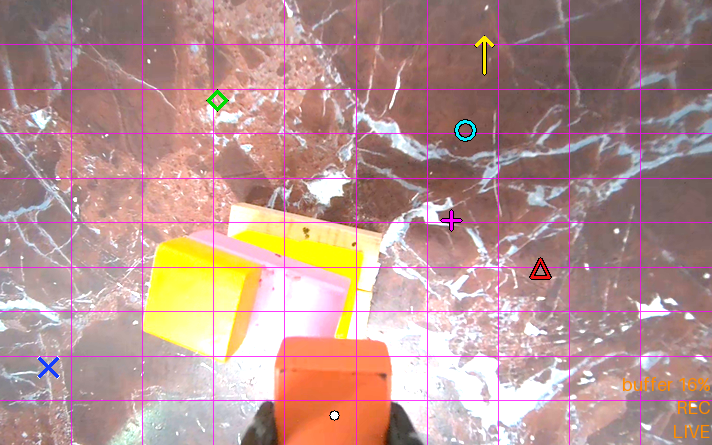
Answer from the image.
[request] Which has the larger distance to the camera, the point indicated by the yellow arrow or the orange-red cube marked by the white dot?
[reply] the point indicated by the yellow arrow
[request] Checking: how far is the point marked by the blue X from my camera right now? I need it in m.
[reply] about 0.195 m
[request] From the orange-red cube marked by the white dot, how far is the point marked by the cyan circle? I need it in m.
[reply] about 0.127 m
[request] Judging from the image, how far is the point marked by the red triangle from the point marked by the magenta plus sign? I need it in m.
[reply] about 0.046 m
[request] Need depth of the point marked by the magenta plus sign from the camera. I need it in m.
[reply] about 0.161 m
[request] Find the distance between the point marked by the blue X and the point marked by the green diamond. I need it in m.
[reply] about 0.204 m
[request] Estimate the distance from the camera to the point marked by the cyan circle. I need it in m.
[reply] about 0.155 m
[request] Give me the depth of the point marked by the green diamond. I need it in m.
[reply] about 0.164 m
